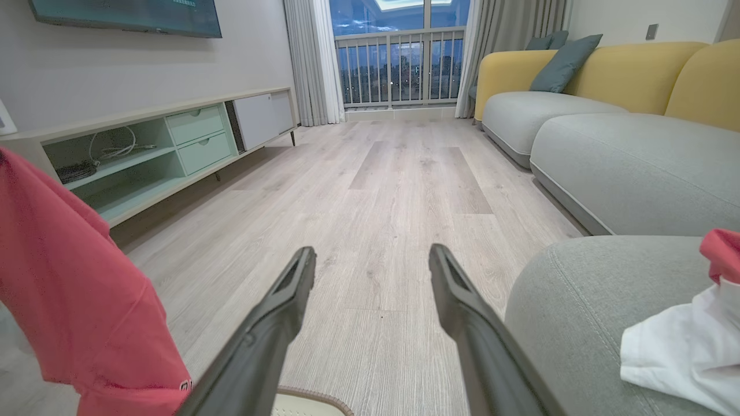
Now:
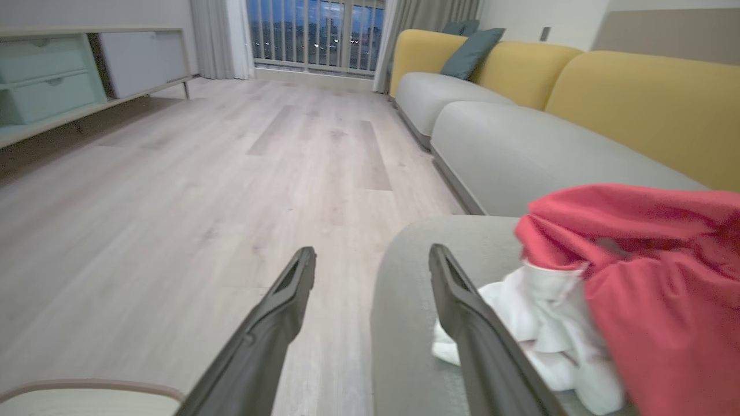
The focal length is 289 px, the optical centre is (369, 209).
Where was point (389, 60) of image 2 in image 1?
[472, 86]
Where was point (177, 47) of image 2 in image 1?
[286, 103]
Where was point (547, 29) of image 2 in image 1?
[654, 26]
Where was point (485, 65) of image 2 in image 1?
[583, 75]
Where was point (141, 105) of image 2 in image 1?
[259, 154]
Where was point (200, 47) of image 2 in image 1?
[300, 100]
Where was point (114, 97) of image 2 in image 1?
[243, 150]
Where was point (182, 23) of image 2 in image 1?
[289, 83]
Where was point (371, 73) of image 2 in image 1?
[453, 100]
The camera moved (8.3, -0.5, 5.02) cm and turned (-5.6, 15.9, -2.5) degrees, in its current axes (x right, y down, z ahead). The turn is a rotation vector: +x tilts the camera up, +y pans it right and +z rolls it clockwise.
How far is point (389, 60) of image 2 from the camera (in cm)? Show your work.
Same point in image 1: (472, 86)
Lens distortion: small
With the camera's turn undone = (472, 86) rotated by (5.6, -15.9, 2.5) degrees = (396, 63)
Disparity in x = 396 - 389 = 7 px, too small to triangulate
Depth by eye ≈ 361.0 cm
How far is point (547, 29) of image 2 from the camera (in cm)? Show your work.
Same point in image 1: (654, 26)
Lens distortion: too large to triangulate
Depth by eye ≈ 219.1 cm
